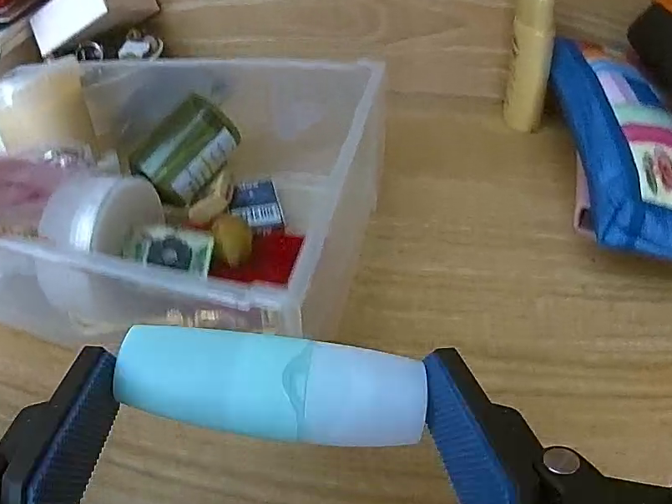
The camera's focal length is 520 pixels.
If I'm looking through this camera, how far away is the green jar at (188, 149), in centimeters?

The green jar at (188, 149) sits about 26.8 centimeters away.

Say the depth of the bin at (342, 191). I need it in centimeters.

Estimated at 17.7 centimeters.

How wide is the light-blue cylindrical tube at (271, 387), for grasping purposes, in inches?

The light-blue cylindrical tube at (271, 387): about 0.9 inches.

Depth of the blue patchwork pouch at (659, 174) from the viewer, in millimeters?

Roughly 190 millimeters.

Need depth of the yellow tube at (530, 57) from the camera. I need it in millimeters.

About 290 millimeters from the camera.

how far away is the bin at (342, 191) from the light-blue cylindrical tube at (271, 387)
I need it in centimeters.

Around 8.8 centimeters, point to point.

